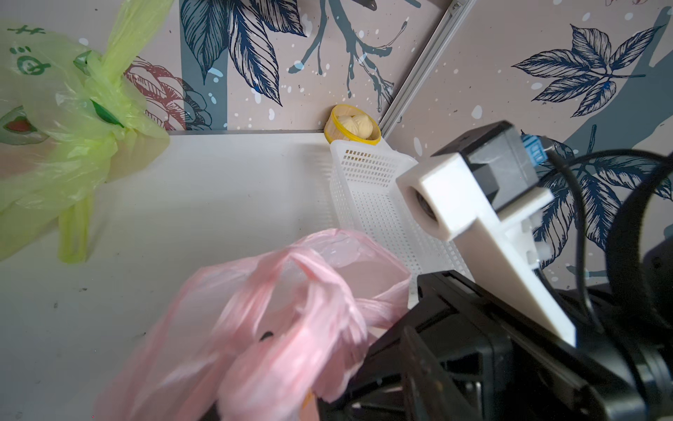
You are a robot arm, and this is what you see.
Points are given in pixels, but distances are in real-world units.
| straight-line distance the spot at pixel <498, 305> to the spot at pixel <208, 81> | 585 millimeters |
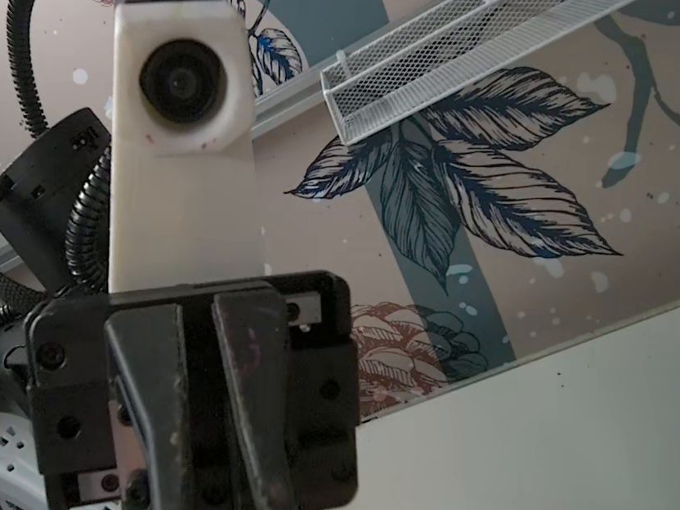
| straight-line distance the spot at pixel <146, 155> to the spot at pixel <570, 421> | 542 millimeters |
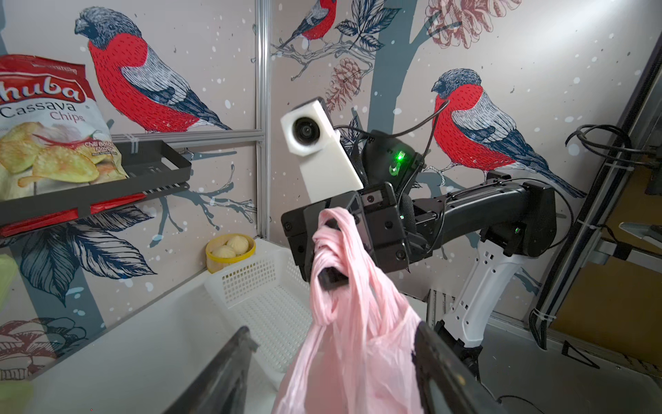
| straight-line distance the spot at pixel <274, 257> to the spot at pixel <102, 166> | 467 millimeters |
